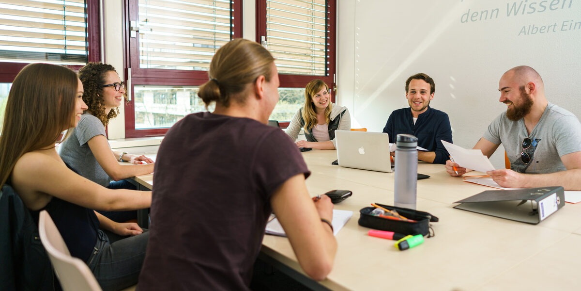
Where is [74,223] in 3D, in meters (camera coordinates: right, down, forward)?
(-0.77, 0.28, 1.37)

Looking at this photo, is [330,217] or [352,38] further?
[352,38]

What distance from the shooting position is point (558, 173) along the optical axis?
182 cm

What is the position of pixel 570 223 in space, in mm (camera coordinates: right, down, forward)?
(972, 270, 1339)

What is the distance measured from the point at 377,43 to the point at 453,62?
3.33ft

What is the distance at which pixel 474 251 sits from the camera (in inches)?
42.6

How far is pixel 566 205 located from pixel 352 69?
11.8 feet

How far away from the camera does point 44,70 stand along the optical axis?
1.38 meters

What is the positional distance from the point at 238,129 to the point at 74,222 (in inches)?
32.8

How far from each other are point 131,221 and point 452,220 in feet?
5.73

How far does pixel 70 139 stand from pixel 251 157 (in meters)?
1.61

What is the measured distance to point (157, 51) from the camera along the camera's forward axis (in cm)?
370

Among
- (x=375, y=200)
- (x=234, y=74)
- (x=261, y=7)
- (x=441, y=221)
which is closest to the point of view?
(x=234, y=74)

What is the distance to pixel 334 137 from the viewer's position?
12.1 feet

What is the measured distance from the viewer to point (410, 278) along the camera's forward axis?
36.2 inches

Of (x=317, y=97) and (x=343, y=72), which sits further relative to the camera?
(x=343, y=72)

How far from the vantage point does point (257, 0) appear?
14.2 ft

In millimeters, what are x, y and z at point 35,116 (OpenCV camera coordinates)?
(-881, -101, 1333)

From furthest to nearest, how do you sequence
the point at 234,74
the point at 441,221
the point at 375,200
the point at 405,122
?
the point at 405,122
the point at 375,200
the point at 441,221
the point at 234,74

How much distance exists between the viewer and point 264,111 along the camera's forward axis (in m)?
1.13

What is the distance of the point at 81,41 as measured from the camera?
3297 mm

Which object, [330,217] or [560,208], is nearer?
[330,217]
